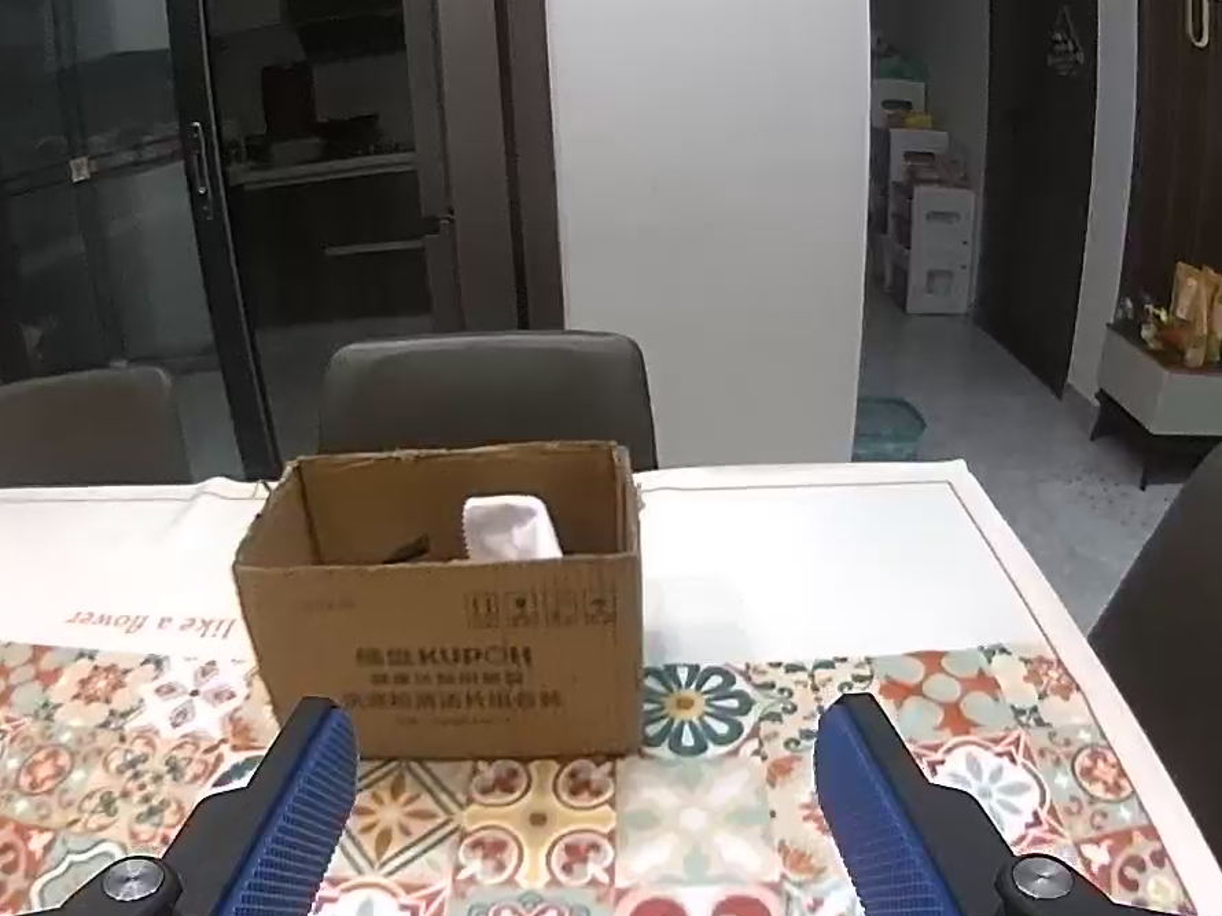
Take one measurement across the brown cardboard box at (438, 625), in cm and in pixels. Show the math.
Actual span ≈ 20.5 cm
Edges: (432, 451), (443, 758)
Span in pixels = √((443 − 432)² + (758 − 451)²) = 307 px
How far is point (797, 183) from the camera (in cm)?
147.2
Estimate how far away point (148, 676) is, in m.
0.592
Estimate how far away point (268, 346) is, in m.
3.458
